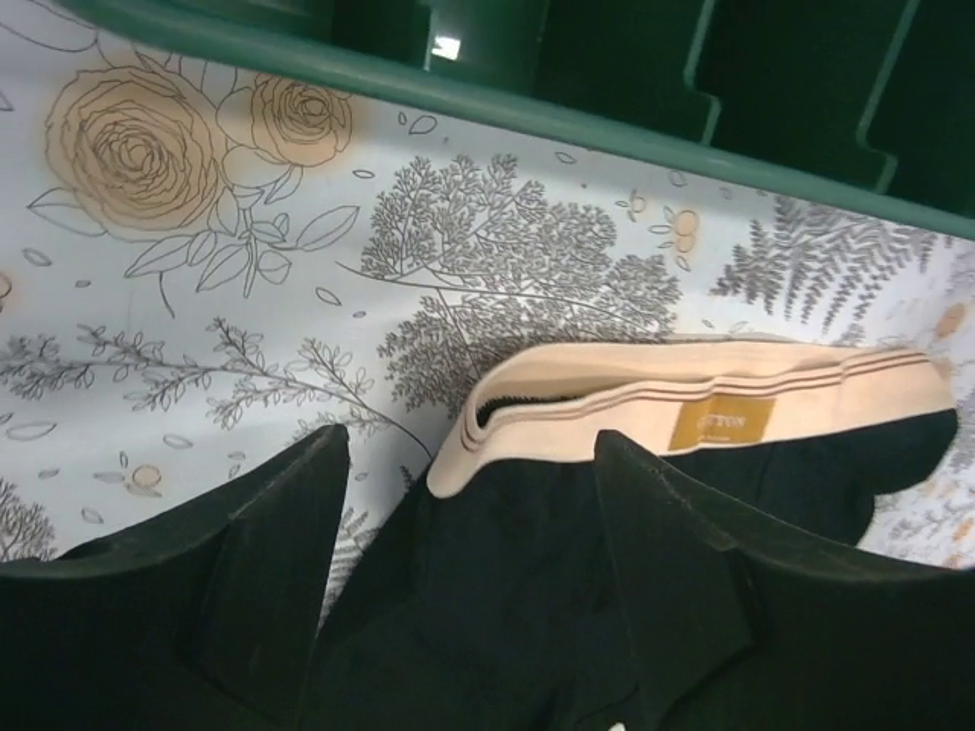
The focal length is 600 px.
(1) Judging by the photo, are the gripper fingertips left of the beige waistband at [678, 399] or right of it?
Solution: left
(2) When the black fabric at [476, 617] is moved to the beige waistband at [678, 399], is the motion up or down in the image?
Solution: up
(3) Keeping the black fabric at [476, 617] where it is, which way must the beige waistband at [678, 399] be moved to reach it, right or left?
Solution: left
